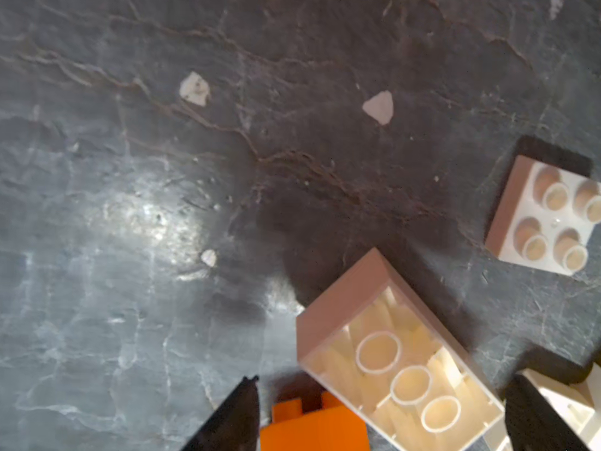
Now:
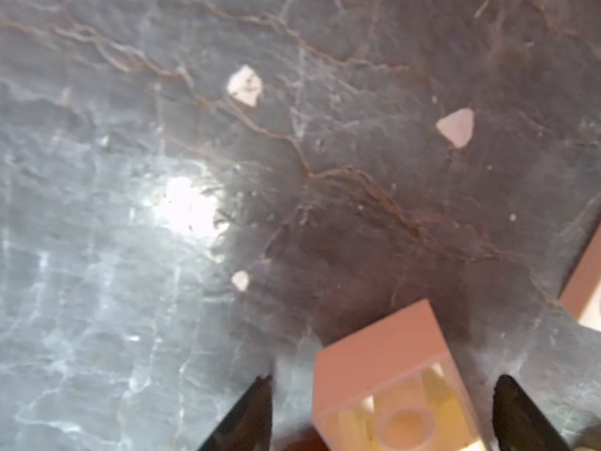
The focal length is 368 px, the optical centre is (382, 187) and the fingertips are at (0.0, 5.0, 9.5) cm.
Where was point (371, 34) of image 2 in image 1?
[298, 37]
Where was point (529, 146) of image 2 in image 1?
[441, 117]
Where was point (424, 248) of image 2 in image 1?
[365, 212]
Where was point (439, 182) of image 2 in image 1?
[370, 155]
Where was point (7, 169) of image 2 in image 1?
out of view
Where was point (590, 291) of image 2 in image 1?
[505, 232]
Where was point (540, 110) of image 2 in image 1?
[447, 87]
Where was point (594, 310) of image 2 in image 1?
[509, 247]
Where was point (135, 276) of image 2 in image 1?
[114, 264]
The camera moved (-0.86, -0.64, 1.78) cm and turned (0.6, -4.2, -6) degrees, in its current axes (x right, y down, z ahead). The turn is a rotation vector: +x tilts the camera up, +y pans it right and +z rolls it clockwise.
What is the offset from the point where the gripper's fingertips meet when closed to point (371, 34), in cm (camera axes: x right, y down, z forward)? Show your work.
In image 1: (298, 37)
Lens distortion: small
Without the rotation = (298, 37) rotated by (-0.6, 4.2, 6) degrees = (342, 37)
Disparity in x = 342 − 371 = -29 px
Pixels from centre = 342 − 382 = -40 px
Depth = (focal length × move right − pixels from centre × move ahead) ÷ disparity = (368 × (-0.86) − (-40) × 1.78) ÷ (-29) = (-316.48 − (-71.2)) ÷ (-29) = -245.28 ÷ (-29) = 8.5 cm
Right of the camera ≈ -0.2 cm
Down from the camera ≈ -3.3 cm
From the fingertips = (right, down, depth) − fingertips = (-0.2, -3.3, 8.5) − (0.0, 5.0, 9.5) = (-0.2, -8.3, -1.0) cm
Between the fingers? no
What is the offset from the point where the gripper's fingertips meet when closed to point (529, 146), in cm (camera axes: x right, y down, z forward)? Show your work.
In image 1: (441, 117)
Lens distortion: small
Without the rotation = (441, 117) rotated by (-0.6, 4.2, 6) degrees = (476, 128)
Disparity in x = 476 − 529 = -53 px
Pixels from centre = 476 − 382 = 94 px
Depth = (focal length × move right − pixels from centre × move ahead) ÷ disparity = (368 × (-0.86) − 94 × 1.78) ÷ (-53) = (-316.48 − 167.32) ÷ (-53) = -483.8 ÷ (-53) = 9.1 cm
Right of the camera = (x − centre x) × depth ÷ focal length = (529 − 382) × 9.1 ÷ 368 = 3.6 cm
Down from the camera = (y − centre y) × depth ÷ focal length = (146 − 187) × 9.1 ÷ 368 = -1.0 cm
From the fingertips = (right, down, depth) − fingertips = (3.6, -1.0, 9.1) − (0.0, 5.0, 9.5) = (3.6, -6.0, -0.4) cm
Between the fingers? no
